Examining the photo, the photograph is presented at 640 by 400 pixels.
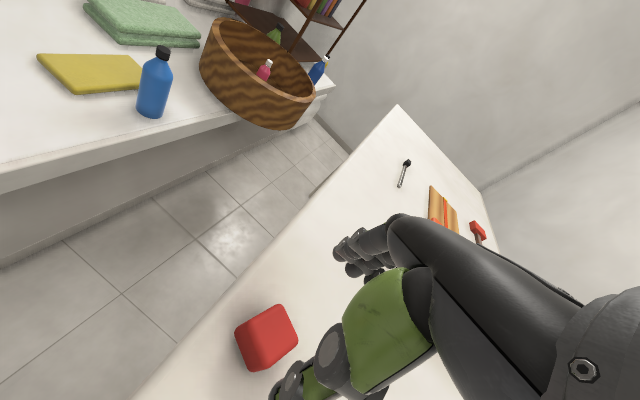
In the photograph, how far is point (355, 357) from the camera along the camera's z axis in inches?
3.33

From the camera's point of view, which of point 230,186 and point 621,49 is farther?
point 621,49

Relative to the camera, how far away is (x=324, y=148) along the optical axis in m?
2.17

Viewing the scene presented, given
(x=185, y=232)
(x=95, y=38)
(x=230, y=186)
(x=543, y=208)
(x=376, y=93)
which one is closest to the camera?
(x=95, y=38)

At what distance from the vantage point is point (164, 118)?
0.65 m

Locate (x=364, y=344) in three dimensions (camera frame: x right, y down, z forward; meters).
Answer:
(0.015, 0.049, 0.083)

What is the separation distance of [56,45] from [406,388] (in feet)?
3.24

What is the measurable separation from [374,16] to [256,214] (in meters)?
1.71

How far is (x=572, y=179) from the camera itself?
1436 mm

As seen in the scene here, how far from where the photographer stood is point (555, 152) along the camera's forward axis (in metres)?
1.74

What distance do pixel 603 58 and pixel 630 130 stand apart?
476mm

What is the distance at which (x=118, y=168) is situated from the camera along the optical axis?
0.94 metres

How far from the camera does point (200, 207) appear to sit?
1.13 meters

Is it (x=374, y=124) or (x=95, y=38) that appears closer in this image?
(x=95, y=38)

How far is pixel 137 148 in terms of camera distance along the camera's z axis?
1.989 ft

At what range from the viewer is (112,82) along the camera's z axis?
1.939 ft

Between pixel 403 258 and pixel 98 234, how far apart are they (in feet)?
3.59

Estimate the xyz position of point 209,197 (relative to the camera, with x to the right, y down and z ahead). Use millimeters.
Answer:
(-539, -12, 1185)

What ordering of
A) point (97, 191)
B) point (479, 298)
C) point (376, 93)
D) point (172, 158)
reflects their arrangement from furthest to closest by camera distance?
point (376, 93) → point (172, 158) → point (97, 191) → point (479, 298)

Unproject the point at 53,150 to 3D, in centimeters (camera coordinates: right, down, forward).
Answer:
(-50.3, -9.3, 45.8)

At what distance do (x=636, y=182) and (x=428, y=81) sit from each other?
4.220 feet

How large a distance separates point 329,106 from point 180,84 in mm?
1668

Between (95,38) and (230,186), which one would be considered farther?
(230,186)
